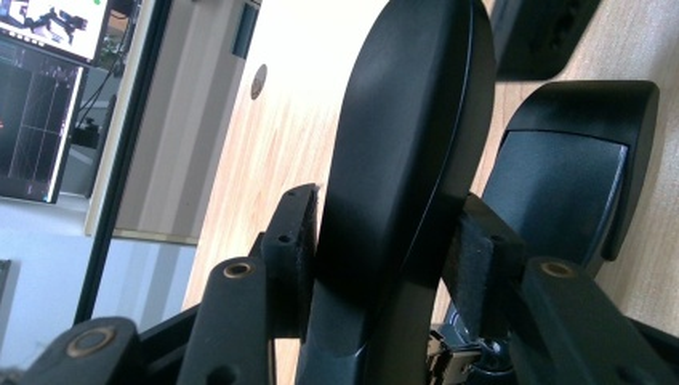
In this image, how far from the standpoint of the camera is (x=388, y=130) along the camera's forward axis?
0.067 meters

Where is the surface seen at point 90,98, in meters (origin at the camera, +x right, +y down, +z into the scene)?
(-1.165, -0.434, 1.607)

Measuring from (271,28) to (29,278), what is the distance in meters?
1.241

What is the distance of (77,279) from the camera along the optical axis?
1.204 m

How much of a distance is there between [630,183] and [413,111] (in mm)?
99

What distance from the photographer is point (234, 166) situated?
1.559 ft

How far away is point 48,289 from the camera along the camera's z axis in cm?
115.9

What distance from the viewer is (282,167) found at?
0.355 m

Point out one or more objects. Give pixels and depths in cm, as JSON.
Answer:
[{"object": "lit monitor", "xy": [40, 81], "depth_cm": 142.2}]

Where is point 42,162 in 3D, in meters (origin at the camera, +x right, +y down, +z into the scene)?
(-1.256, -0.122, 1.453)

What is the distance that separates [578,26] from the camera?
0.105m

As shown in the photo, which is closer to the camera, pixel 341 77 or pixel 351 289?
pixel 351 289

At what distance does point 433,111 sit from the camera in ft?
0.202

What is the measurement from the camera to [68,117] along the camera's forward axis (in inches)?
58.54

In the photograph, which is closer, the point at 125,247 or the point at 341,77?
the point at 341,77

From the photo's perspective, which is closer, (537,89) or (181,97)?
(537,89)

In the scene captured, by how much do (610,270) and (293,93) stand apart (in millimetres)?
315

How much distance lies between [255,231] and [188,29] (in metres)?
1.248
